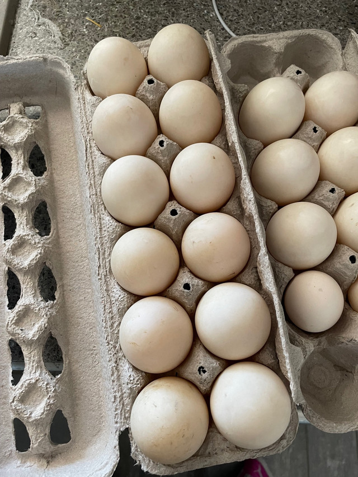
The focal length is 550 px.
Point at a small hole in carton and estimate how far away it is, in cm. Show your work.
Location: (16, 362)
Endpoints: (13, 339), (17, 383)
Size in the image = sqrt((17 - 13)^2 + (383 - 339)^2) = 44 px
True size ≈ 3.2 cm
Distance from the camera = focal length * true size / size in the image = 550 * 3.2 / 44 = 40.0 cm
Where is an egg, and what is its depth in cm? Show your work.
Location: (250, 405)
Endpoints: (234, 364), (266, 446)
Size in the image = sqrt((266 - 234)^2 + (446 - 364)^2) = 88 px
True size ≈ 4.8 cm
Distance from the camera = focal length * true size / size in the image = 550 * 4.8 / 88 = 30.0 cm
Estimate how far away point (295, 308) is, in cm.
34.0
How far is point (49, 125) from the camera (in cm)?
43.6
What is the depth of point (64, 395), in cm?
36.0
